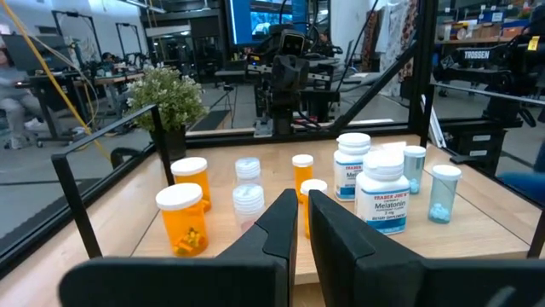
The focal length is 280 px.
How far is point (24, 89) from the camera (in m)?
3.506
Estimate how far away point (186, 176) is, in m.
0.339
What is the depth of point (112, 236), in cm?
40.7
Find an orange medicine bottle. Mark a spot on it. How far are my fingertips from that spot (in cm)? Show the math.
Where the fingertips would meet: pixel (300, 204), depth ≈ 11.0 cm
Orange medicine bottle: pixel (179, 199), depth ≈ 26.8 cm
Ahead = object depth - fingertip depth = 26.8 - 11.0 = 15.8 cm
Right of the fingertips ≈ -10.3 cm
Down from the fingertips ≈ 2.4 cm
Total distance = sqrt(ahead^2 + right^2 + down^2) = sqrt(15.8^2 + (-10.3)^2 + 2.4^2) = 19.0 cm
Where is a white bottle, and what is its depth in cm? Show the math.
Position in the image: (383, 187)
Edge pixels: (356, 192), (409, 192)
Size in the image = 409 - 356 = 53 px
Actual size ≈ 5.2 cm
Depth = focal length * actual size / size in the image = 280 * 5.2 / 53 = 27.5 cm
